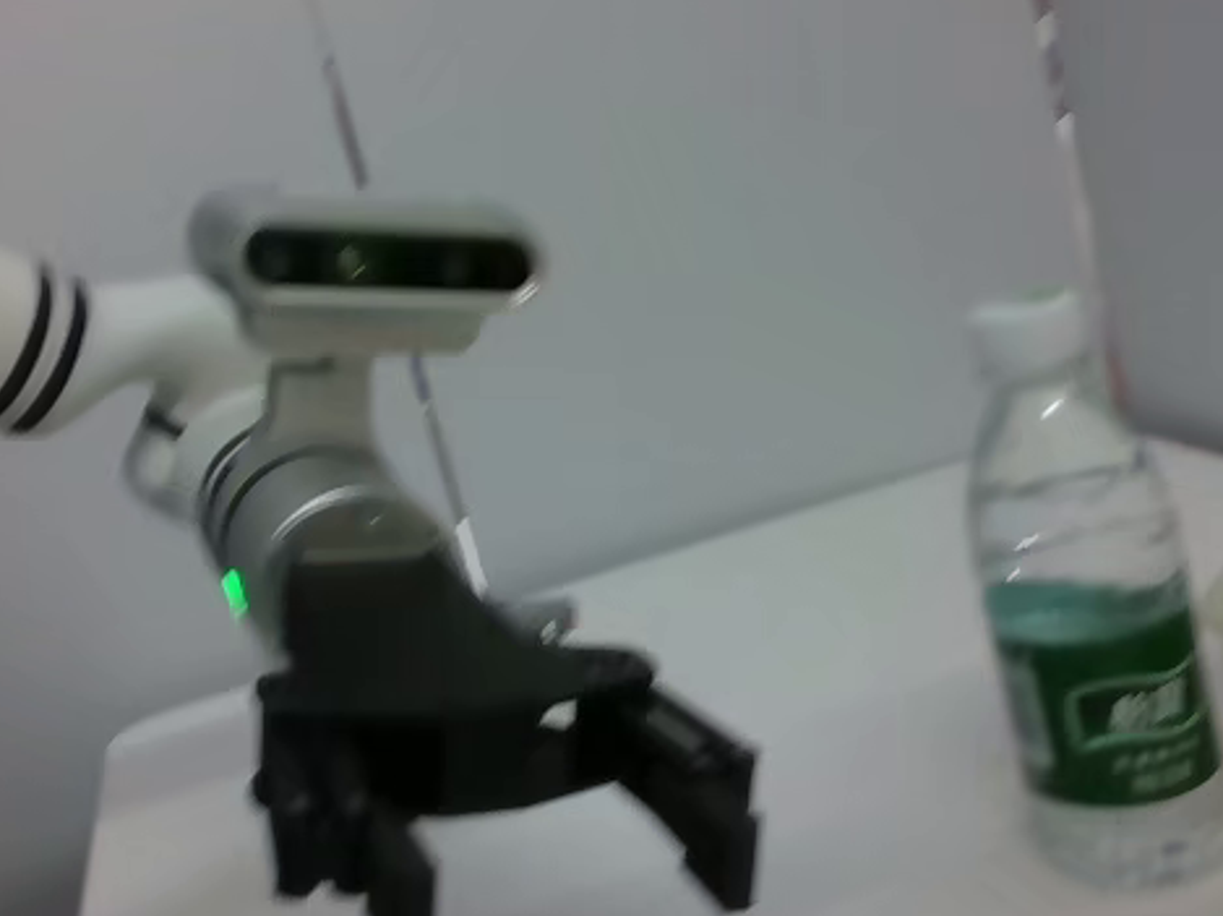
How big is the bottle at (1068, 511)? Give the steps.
Physical size ≈ 17.6 cm
Edges: (1024, 300), (1148, 882)
Apparent size = √((1148 − 1024)² + (882 − 300)²) = 595 px
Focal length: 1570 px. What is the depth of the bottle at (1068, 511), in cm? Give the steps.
Depth = focal length × physical size ÷ apparent size = 1570 × 17.6 ÷ 595 = 46.4 cm
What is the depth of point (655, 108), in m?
0.879
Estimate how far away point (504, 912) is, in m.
0.551
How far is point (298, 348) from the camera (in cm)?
43.2
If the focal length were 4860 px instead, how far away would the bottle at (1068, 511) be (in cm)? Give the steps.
Depth = focal length × physical size ÷ apparent size = 4860 × 17.6 ÷ 595 = 143.8 cm
